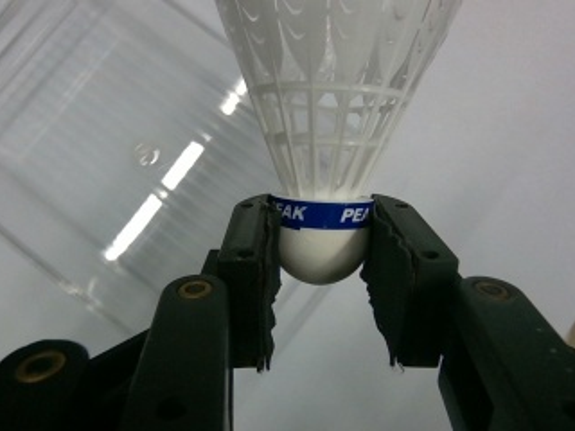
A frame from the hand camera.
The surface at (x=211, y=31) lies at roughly 292 mm from the camera.
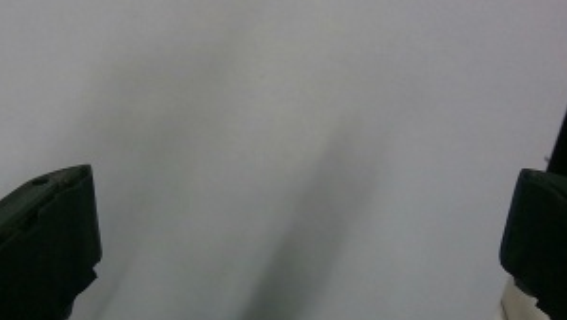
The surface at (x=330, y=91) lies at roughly 200 mm from the camera.
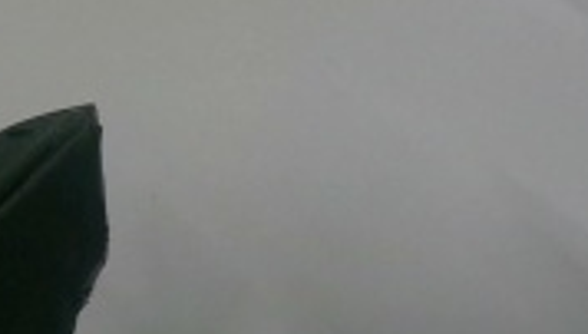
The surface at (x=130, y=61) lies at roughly 193 mm from the camera.
